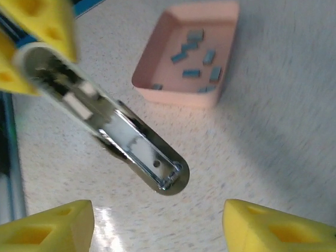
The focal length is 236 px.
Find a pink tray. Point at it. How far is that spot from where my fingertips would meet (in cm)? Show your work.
Where the fingertips would meet: at (157, 211), depth ≈ 9.3 cm
Pink tray: at (180, 94), depth ≈ 30.8 cm
Ahead = object depth - fingertip depth = 30.8 - 9.3 = 21.5 cm
Right of the fingertips ≈ 3.3 cm
Down from the fingertips ≈ -7.3 cm
Straight-line distance = √(ahead² + right² + down²) = √(21.5² + 3.3² + (-7.3)²) = 22.9 cm
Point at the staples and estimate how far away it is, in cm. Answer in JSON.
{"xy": [191, 73], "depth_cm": 36.3}
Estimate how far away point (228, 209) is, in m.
0.086
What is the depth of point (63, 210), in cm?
8.1
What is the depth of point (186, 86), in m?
0.360
